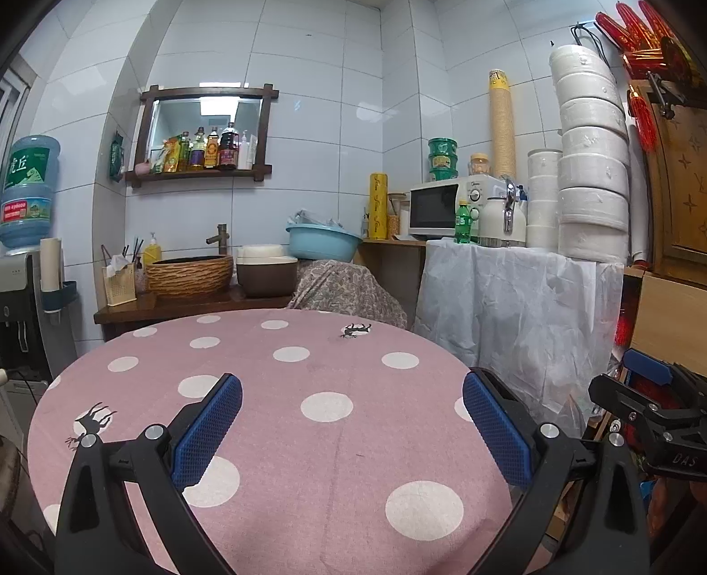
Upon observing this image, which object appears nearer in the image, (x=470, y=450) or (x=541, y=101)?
(x=470, y=450)

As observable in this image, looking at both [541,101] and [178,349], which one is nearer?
[178,349]

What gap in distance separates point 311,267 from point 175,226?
2.457 feet

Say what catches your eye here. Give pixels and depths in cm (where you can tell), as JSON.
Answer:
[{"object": "round table", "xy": [280, 448], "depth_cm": 25.3}, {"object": "covered stand", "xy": [509, 308], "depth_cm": 69.9}, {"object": "water dispenser", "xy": [24, 245]}, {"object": "woven basin", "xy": [190, 275], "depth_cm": 85.5}, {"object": "blue tub", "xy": [322, 241], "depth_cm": 112.4}]

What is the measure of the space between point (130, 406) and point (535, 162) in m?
1.226

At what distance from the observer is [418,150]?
1323 mm

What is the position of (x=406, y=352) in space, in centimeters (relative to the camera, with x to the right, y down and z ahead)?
(10.4, 12.7, 52.2)

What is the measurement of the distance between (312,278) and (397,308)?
461mm

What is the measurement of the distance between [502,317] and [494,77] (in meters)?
1.203

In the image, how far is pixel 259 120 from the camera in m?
1.224

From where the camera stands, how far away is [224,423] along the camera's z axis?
88 mm

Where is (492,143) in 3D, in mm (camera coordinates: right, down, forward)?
(662, -692, 1071)

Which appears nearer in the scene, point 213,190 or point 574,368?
point 574,368

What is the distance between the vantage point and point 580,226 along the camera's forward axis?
0.504 meters

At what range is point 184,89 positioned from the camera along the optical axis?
95.8 centimetres

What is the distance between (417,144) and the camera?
1314mm

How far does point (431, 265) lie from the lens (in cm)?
101.8

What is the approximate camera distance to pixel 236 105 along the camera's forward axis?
116.1cm
